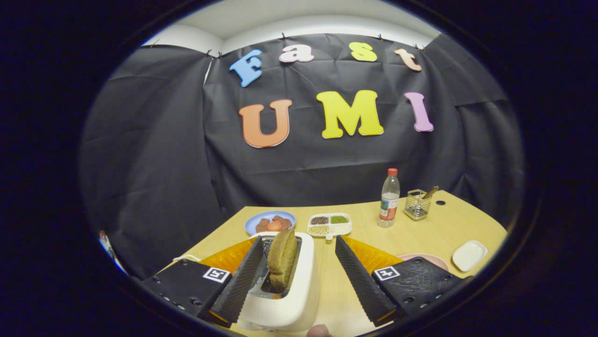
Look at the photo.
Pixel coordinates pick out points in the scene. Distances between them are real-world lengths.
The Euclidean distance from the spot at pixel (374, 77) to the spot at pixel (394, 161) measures 63.0 cm.
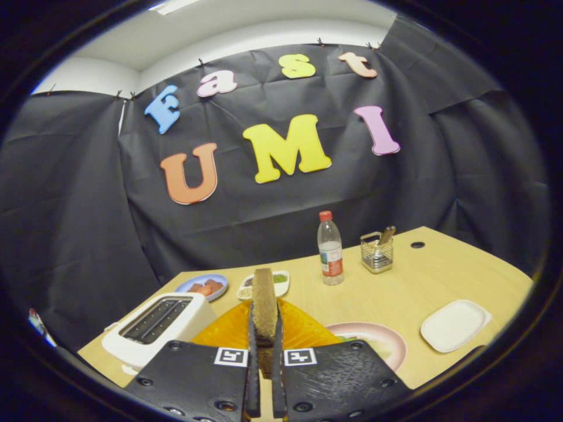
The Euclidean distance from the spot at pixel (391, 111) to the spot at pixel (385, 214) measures 65.7 cm.
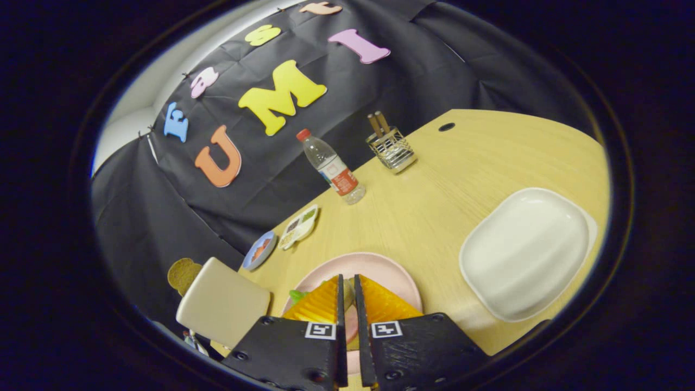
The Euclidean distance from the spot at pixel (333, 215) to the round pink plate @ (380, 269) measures 28.5 cm.
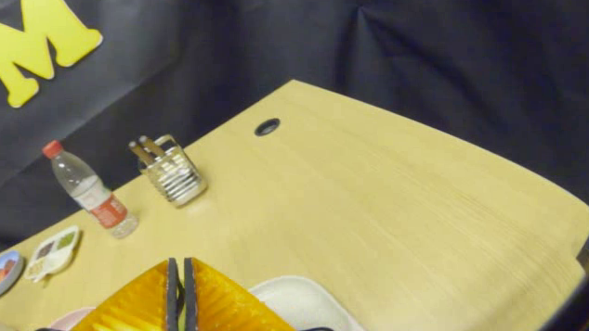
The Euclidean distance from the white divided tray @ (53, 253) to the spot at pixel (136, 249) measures 25.1 cm.
